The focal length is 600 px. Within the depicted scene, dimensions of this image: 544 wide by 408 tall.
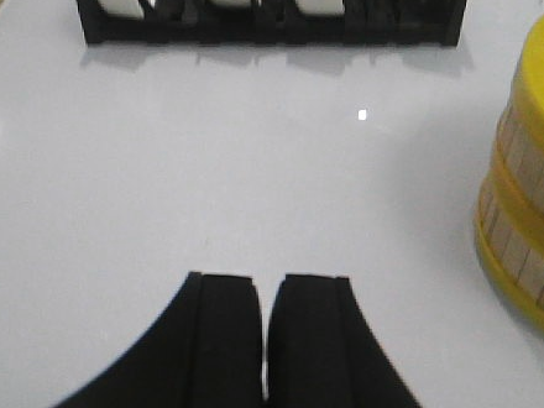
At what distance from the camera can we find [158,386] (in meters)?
0.080

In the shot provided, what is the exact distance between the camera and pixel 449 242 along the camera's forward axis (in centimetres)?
45.6

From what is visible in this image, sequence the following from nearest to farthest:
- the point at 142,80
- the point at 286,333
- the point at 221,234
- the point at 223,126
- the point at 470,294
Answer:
1. the point at 286,333
2. the point at 470,294
3. the point at 221,234
4. the point at 223,126
5. the point at 142,80

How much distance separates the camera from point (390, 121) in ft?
1.844

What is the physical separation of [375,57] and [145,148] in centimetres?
26.7

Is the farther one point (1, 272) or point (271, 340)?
point (1, 272)

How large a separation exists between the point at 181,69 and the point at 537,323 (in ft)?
1.351

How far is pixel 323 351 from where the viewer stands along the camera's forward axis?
93mm

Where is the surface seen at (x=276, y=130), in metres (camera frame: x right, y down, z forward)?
(0.004, -0.068, 0.554)

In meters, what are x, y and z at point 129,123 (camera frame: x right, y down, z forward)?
(-0.133, -0.076, 0.563)

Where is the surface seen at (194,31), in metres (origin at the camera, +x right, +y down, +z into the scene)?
(-0.084, -0.187, 0.650)

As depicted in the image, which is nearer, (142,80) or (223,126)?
(223,126)

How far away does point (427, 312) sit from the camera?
16.19 inches

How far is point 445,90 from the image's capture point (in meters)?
0.596

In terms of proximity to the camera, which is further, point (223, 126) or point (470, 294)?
point (223, 126)

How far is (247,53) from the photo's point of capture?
64.6 cm

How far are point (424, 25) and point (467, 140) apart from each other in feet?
0.534

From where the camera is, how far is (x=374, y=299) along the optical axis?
419 mm

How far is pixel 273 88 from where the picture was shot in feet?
1.975

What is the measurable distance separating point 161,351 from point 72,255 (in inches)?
15.09

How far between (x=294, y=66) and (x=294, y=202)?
7.94 inches

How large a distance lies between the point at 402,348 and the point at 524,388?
0.074 m

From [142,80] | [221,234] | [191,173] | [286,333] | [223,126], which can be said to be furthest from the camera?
[142,80]
